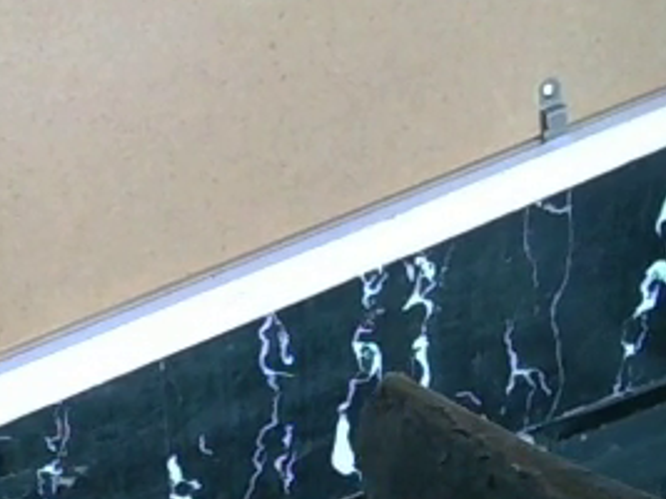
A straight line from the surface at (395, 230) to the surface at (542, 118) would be 66 mm long.
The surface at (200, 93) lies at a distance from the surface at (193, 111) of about 5 mm.
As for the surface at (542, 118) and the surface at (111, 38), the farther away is the surface at (542, 118).
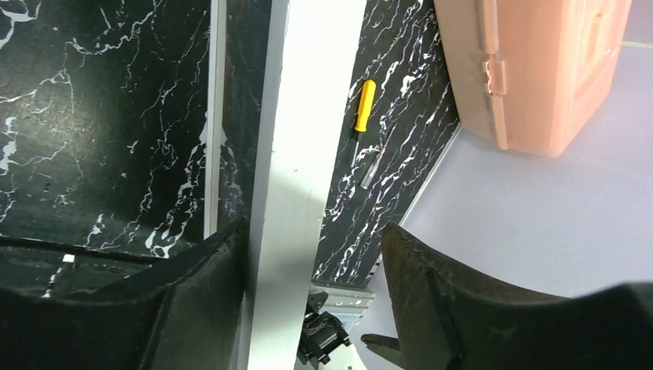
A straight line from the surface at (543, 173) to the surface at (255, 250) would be 755 mm long.
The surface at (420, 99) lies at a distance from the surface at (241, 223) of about 579 mm.
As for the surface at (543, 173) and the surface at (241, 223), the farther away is the surface at (543, 173).
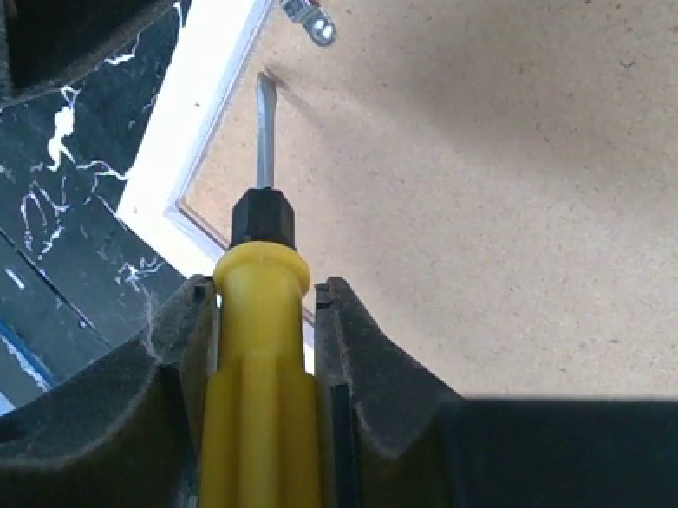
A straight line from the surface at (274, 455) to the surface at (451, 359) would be 112 mm long.
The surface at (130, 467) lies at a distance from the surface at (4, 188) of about 272 mm.
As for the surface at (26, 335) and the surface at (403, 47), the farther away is the surface at (26, 335).
